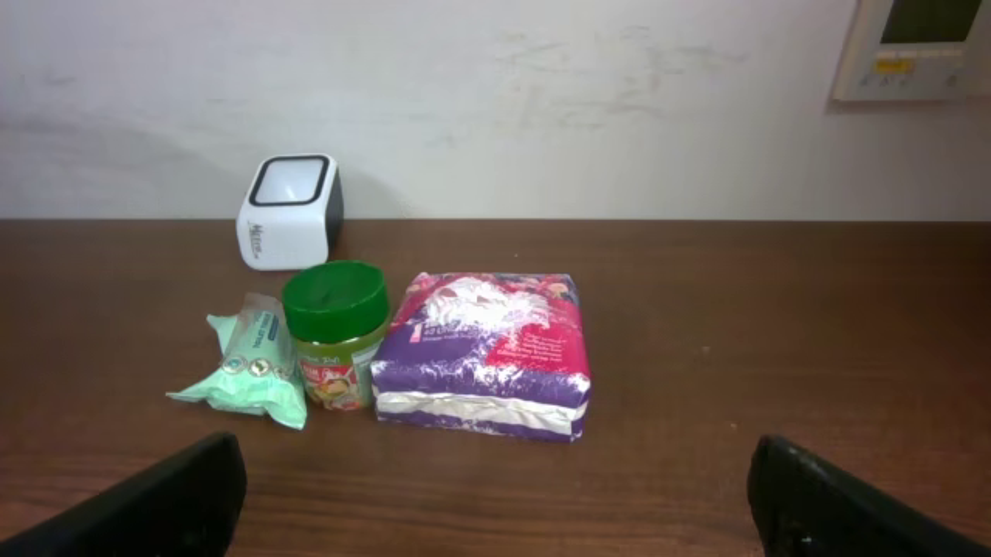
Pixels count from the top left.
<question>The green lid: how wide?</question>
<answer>6 cm</answer>
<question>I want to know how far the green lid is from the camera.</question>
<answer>31 cm</answer>
